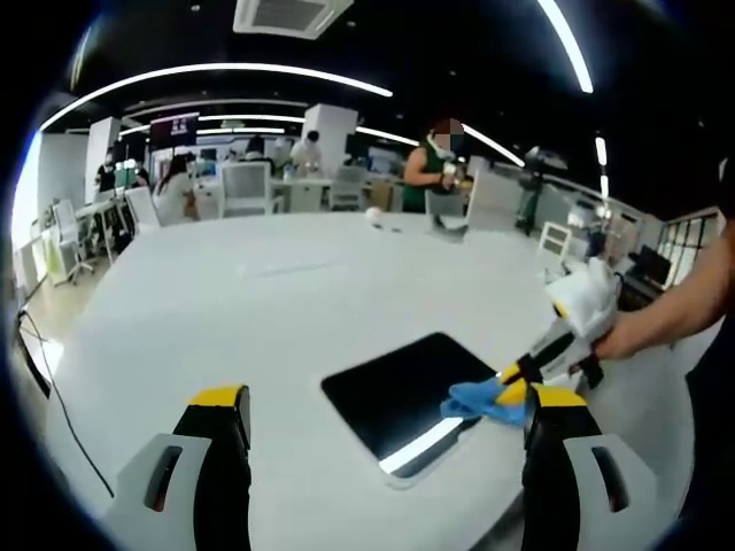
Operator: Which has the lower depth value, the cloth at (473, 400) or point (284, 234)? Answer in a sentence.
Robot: The cloth at (473, 400) is in front.
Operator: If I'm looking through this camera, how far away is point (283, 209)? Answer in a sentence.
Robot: It's about 2519 millimeters away.
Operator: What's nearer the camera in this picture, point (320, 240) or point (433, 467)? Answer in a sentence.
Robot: Point (433, 467) is nearer.
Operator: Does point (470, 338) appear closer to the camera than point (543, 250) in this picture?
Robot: Yes.
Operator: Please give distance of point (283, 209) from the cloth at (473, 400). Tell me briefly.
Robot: Roughly 2734 millimeters.
